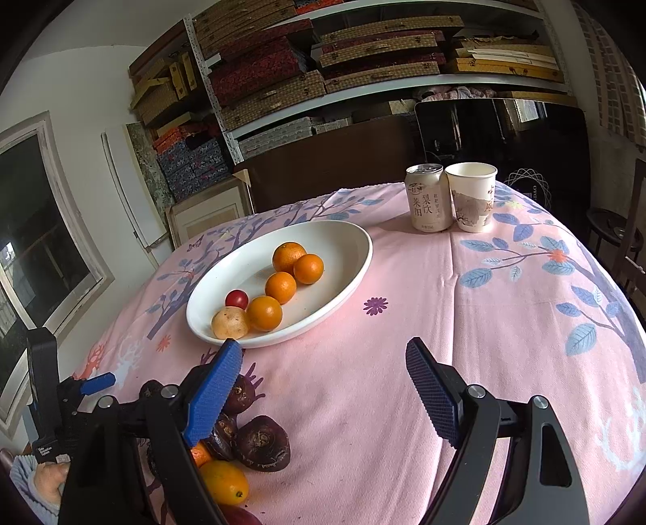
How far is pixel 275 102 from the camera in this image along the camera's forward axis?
0.939m

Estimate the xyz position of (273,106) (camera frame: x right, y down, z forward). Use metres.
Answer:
(-0.240, -0.787, 0.952)

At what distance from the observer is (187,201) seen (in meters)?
1.262

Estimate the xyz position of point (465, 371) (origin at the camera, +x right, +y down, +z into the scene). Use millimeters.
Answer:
(106, 72, 156)

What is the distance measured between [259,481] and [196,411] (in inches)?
4.90

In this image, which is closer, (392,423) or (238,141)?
(392,423)

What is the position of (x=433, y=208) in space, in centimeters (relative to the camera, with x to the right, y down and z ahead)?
(14.7, -9.0, 30.5)

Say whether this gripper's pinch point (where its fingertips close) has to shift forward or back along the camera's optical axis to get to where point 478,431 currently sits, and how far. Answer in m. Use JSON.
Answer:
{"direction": "back", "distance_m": 0.078}

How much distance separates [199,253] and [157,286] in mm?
142

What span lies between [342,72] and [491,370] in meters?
1.209

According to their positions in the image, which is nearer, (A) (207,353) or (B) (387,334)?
(B) (387,334)

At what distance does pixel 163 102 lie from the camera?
998mm

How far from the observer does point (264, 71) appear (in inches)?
31.05

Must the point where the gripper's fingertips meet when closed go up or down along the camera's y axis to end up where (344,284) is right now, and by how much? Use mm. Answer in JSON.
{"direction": "up", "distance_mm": 26}

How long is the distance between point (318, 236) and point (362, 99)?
1046 mm

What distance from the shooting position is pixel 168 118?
115.1cm

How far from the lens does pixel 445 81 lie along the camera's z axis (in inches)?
29.74

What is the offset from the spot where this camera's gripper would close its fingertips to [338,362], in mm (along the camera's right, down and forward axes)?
(11, 39, 78)

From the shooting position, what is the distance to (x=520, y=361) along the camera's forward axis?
13.7 cm

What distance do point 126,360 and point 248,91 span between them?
1134 millimetres

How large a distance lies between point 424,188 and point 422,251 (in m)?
0.083

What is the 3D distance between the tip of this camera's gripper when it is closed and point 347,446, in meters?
0.084

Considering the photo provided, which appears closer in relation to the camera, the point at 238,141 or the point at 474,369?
the point at 474,369

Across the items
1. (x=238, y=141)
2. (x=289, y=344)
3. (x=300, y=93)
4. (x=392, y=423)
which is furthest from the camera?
(x=238, y=141)

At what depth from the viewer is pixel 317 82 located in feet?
2.841

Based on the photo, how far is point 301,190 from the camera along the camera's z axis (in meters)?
1.156

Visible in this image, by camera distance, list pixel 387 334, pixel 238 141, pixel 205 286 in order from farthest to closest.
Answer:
pixel 238 141
pixel 205 286
pixel 387 334
